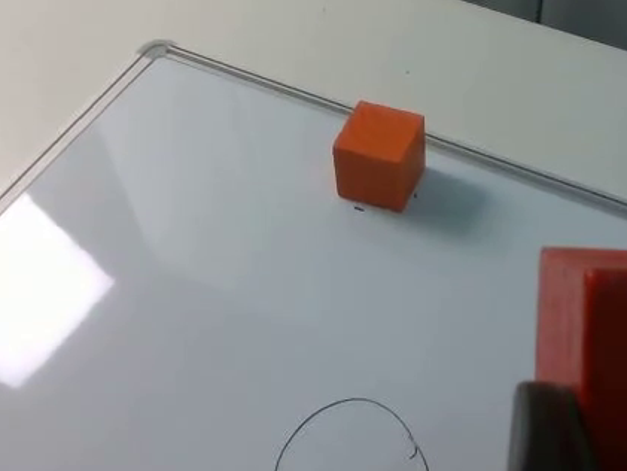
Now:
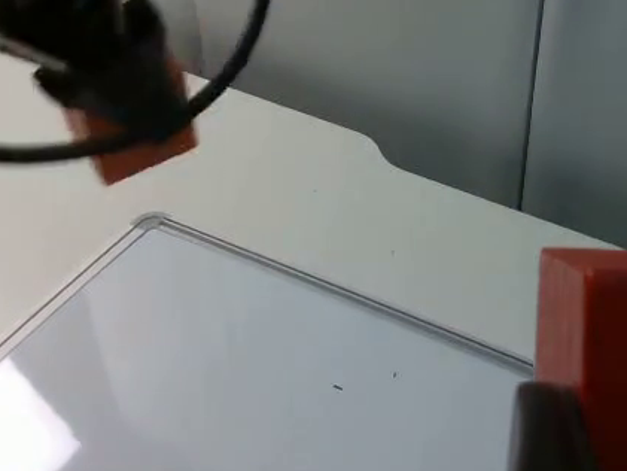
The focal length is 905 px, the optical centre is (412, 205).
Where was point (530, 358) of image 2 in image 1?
[556, 171]
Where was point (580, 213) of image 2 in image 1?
[604, 22]
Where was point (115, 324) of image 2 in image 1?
[131, 156]
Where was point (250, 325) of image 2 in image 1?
[269, 152]
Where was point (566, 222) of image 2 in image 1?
[590, 32]
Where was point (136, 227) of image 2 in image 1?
[143, 55]
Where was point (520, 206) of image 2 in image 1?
[540, 13]
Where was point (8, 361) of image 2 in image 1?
[26, 196]
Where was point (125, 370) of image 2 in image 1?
[146, 201]
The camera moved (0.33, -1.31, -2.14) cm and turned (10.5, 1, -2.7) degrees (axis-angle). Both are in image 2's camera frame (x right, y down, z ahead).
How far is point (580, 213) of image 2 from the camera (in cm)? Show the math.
In image 1: (604, 22)
Lens distortion: small
With the camera's turn undone = (604, 22) rotated by (-10.5, -1, 2.7) degrees = (588, 199)
Disparity in y = 199 - 213 = -14 px
Pixels from centre = 199 - 205 = -6 px
Depth = (focal length * move down - pixels from centre * move ahead) / disparity = (905 * (-1.31) - (-6) * (-2.14)) / (-14) = (-1185.55 - 12.84) / (-14) = -1198.39 / (-14) = 85.6 cm
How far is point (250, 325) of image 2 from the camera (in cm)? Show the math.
In image 1: (269, 152)
Lens distortion: small
With the camera's turn undone = (269, 152) rotated by (-10.5, -1, 2.7) degrees = (251, 311)
Disparity in y = 311 - 325 = -14 px
Pixels from centre = 311 - 205 = 106 px
Depth = (focal length * move down - pixels from centre * move ahead) / disparity = (905 * (-1.31) - 106 * (-2.14)) / (-14) = (-1185.55 - (-226.84)) / (-14) = -958.71 / (-14) = 68.5 cm
